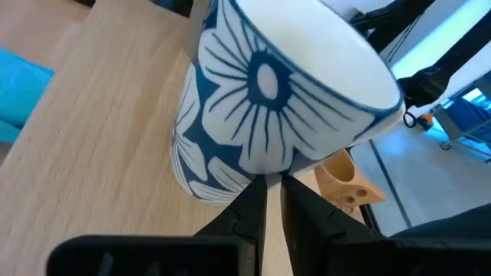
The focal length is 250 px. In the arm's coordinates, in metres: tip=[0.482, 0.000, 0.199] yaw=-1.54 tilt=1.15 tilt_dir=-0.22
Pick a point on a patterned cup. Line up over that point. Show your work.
Patterned cup: at (268, 100)
Going straight down, the gripper lands at: (270, 184)
Offset right in the picture ≈ -0.023 m
Offset up in the picture ≈ 0.006 m
Picture right, in the arm's axes = (cos(yaw), sin(yaw)) = (cos(-1.54), sin(-1.54)) = (0.031, -1.000)
Picture up, in the arm's axes = (-sin(yaw), cos(yaw)) = (1.000, 0.031)
Move = offset right * picture right + offset up * picture up = -0.023 * (0.031, -1.000) + 0.006 * (1.000, 0.031) = (0.005, 0.023) m
Target = tip + move = (0.482, 0.000) + (0.005, 0.023) = (0.487, 0.023) m
Distance to move = sqrt(0.005^2 + 0.023^2) = 0.024 m
Lined up before the move (within 0.02 m)? 0.024 >= 0.02, so no
